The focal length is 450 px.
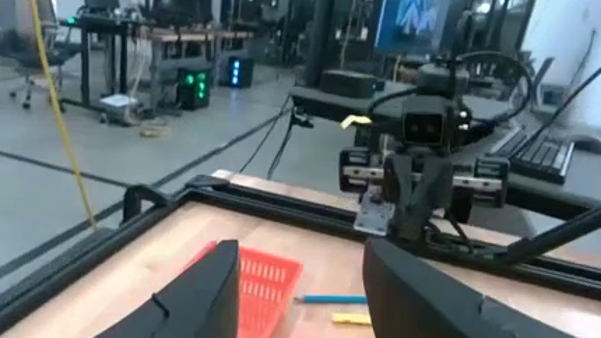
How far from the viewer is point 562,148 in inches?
45.07

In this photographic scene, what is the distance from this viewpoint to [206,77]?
5.083m

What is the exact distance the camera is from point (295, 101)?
1.219 m

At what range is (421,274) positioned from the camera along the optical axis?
0.086m

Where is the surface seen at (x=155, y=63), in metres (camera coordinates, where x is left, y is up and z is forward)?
(1.519, 1.103, 4.653)

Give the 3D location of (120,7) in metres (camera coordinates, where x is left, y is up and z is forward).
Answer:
(1.672, 1.499, 4.109)

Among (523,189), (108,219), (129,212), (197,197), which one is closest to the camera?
(129,212)

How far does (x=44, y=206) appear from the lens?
2459mm

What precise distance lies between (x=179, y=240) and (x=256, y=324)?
204mm

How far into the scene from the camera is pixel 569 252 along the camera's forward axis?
763 mm

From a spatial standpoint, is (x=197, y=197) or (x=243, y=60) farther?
(x=243, y=60)

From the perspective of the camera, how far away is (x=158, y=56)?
15.417 feet

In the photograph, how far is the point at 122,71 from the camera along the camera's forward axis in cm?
460.8

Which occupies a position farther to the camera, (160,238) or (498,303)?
(160,238)

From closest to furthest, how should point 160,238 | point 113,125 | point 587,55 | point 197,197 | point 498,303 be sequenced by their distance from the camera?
point 498,303
point 160,238
point 197,197
point 113,125
point 587,55

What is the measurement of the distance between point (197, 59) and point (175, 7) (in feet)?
1.964

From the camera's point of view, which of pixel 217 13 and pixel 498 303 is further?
pixel 217 13

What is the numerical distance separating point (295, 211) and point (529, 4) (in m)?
5.543

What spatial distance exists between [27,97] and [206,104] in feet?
6.110

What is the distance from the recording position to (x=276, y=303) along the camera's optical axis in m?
0.514

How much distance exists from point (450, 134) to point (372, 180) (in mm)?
102

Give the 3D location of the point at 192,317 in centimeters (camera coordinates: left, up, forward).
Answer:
(1.6, -2.2, 6.5)

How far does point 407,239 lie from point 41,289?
50.5 cm
